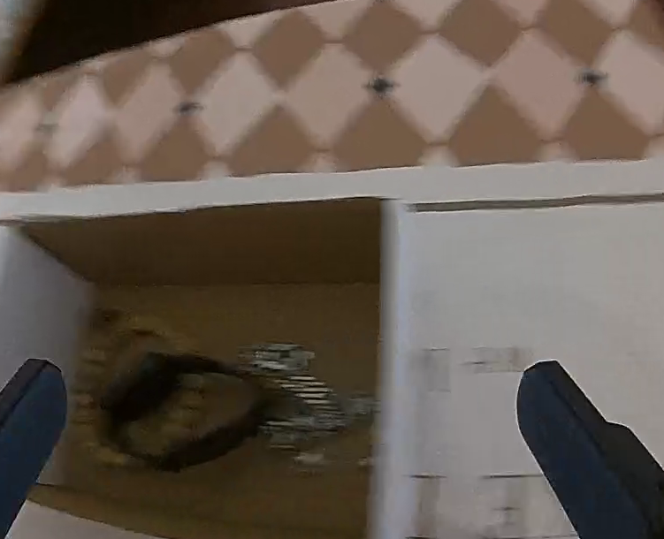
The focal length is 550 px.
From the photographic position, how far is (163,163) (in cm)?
30.9

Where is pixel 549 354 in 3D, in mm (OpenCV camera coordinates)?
(94, 39, 223)

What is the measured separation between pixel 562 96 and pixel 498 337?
0.450 feet

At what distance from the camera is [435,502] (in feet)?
0.688

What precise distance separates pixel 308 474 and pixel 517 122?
20.1 centimetres

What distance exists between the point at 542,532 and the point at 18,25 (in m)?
0.710

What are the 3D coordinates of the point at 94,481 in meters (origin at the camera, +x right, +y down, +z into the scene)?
(-0.115, 0.109, 0.240)

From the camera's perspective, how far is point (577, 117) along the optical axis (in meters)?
0.260

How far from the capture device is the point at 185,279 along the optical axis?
0.266 m

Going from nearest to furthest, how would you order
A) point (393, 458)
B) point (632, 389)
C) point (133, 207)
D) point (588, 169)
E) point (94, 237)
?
point (393, 458), point (632, 389), point (94, 237), point (588, 169), point (133, 207)

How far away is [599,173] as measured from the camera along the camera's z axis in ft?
0.812

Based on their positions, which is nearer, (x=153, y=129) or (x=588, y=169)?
(x=588, y=169)

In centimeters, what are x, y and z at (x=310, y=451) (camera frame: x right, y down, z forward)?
(-0.8, 7.9, 22.8)

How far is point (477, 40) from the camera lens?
0.293m

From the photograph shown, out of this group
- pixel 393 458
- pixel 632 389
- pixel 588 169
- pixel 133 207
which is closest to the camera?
pixel 393 458

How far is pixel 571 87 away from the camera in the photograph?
268mm

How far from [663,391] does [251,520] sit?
18.7 cm

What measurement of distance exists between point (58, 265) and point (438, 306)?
0.188 metres

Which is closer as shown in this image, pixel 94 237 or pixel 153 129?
pixel 94 237

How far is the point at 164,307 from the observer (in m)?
0.269

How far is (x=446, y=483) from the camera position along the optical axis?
0.212 meters

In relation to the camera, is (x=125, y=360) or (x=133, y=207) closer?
(x=125, y=360)

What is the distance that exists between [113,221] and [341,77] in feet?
0.526
